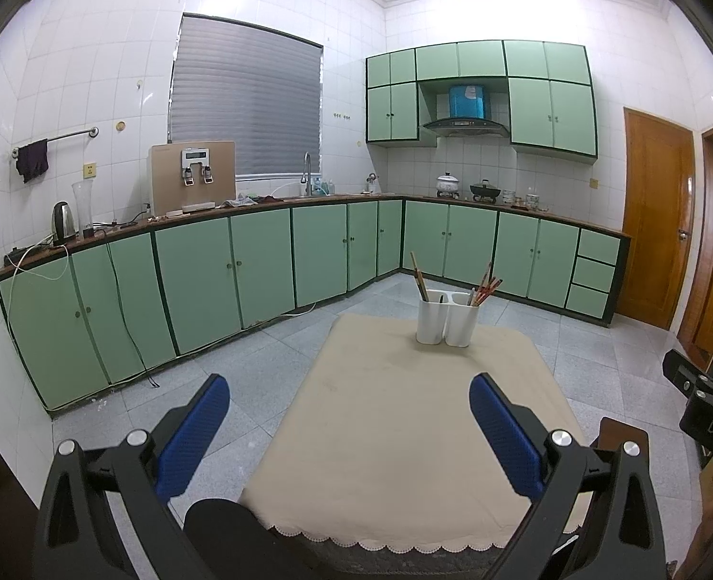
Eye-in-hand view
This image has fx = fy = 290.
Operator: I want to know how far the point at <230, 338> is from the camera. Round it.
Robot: The depth is 1.70 metres.
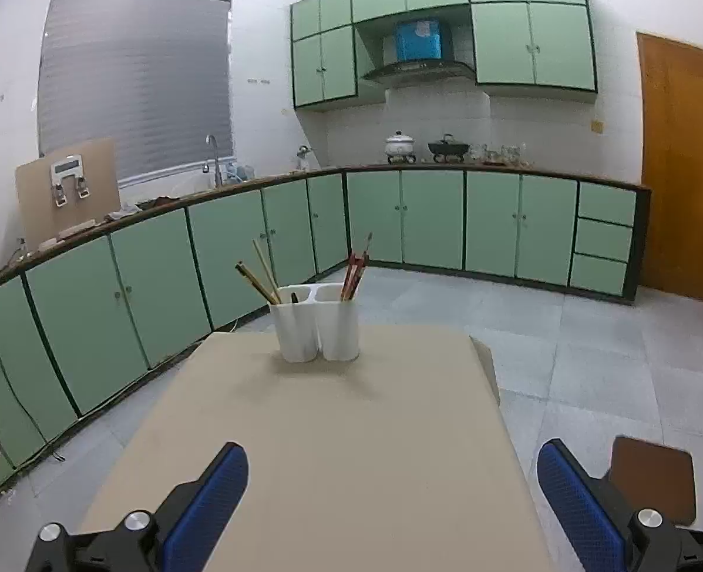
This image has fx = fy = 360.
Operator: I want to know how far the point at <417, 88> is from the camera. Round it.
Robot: The depth is 2.67 metres.
